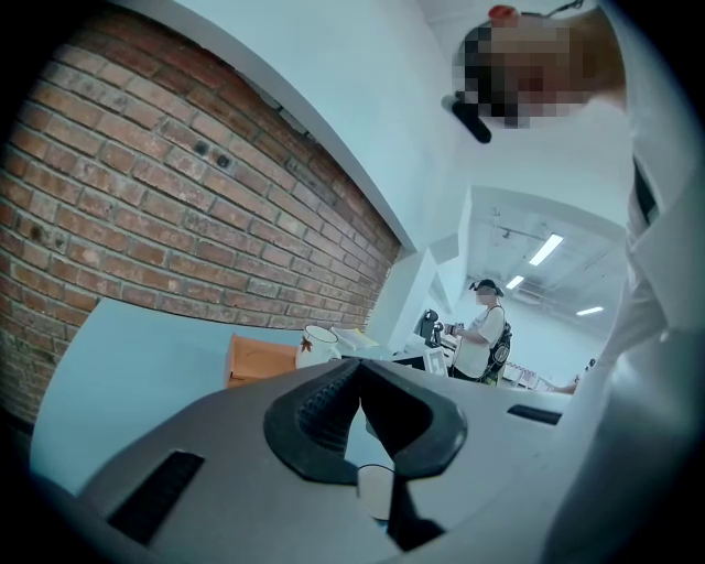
Query: Please give distance of the point at (x=422, y=236) from the person seen at (x=481, y=331). Roughly is fine. Answer in a sentence.
Result: The distance is about 85 cm.
Query: Going by depth from the camera, is the point at (x=306, y=249) the nearer one relative to the person seen at (x=481, y=331)?
Result: yes
Query: Of the two, the point at (x=463, y=185) and the point at (x=269, y=263), which is closest to the camera? Answer in a sentence.
Result: The nearer one is the point at (x=269, y=263).
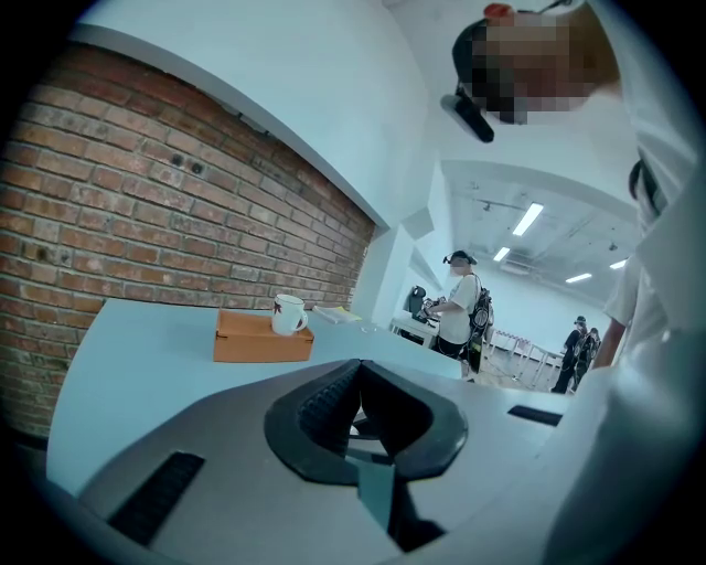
Query: Please give distance of the white cup seen at (x=288, y=313) from the brown box seen at (x=261, y=338). Roughly is fine. Answer in a sentence.
Result: The distance is about 8 cm.
Query: Going by depth from the camera, is the brown box seen at (x=261, y=338) the nearer one relative to the point at (x=218, y=191)?
Result: yes
Query: Of the two, the white cup seen at (x=288, y=313) and the point at (x=257, y=199), which is closest to the camera? Answer in a sentence.
Result: The nearer one is the white cup seen at (x=288, y=313).
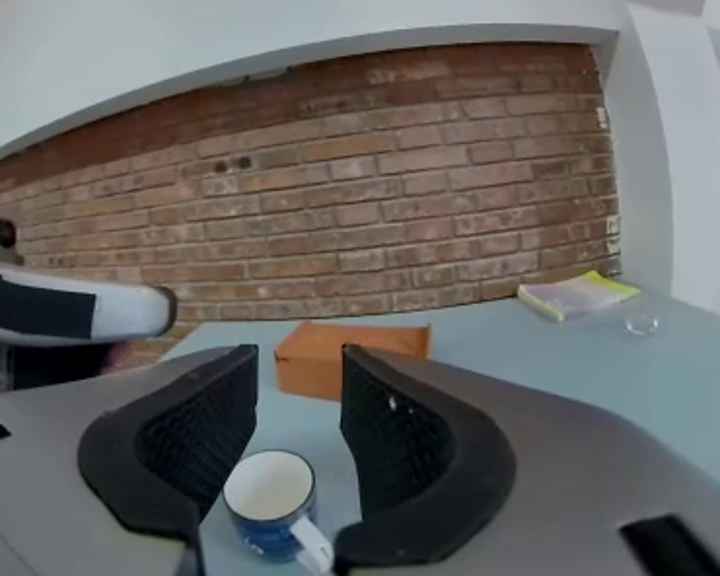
Query: Please give distance of the red brick wall seen at (x=396, y=176) from the point at (x=255, y=224). Roughly is fine. Answer in a sentence.
Result: The distance is about 38 cm.
